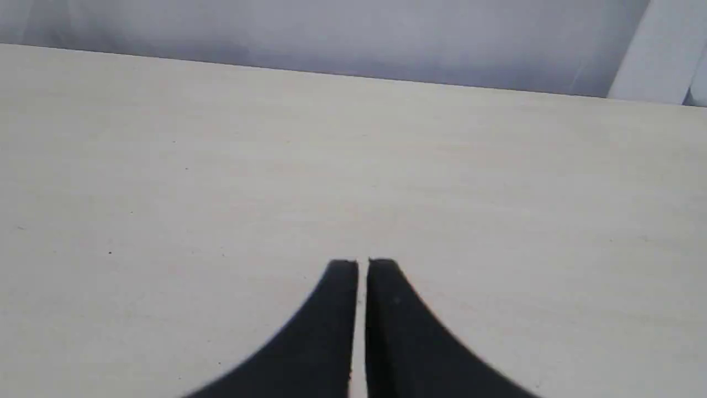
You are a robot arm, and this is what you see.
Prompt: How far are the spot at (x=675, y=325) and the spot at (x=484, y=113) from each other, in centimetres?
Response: 32.9

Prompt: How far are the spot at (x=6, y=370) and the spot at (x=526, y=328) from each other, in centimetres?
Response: 32.0

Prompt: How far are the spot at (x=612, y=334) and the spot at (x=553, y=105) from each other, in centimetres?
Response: 37.7

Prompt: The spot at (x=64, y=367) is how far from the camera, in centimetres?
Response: 28.9

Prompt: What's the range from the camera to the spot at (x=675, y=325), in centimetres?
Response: 34.6

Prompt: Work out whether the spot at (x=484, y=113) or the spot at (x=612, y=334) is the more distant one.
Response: spot at (x=484, y=113)

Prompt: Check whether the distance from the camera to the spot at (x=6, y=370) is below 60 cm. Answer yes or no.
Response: yes

